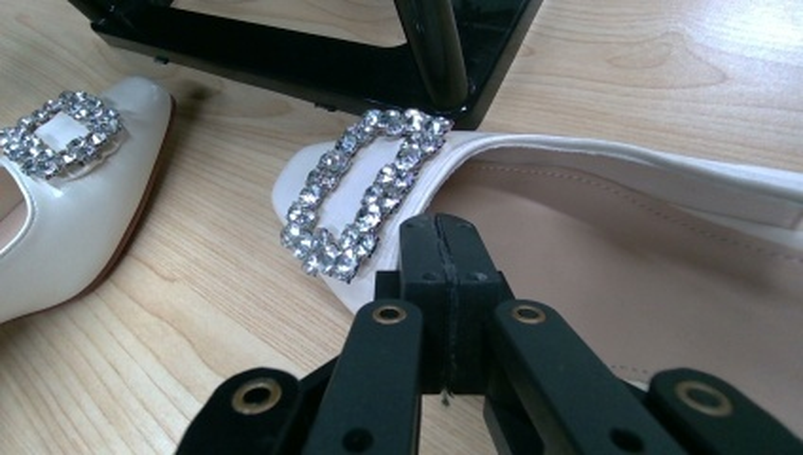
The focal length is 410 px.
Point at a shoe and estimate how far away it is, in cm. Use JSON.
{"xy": [78, 148], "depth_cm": 16.7}
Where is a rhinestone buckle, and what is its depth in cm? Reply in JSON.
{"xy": [46, 163], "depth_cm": 16.4}
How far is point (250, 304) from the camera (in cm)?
16.5
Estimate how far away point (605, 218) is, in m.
0.115
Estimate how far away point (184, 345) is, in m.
0.167
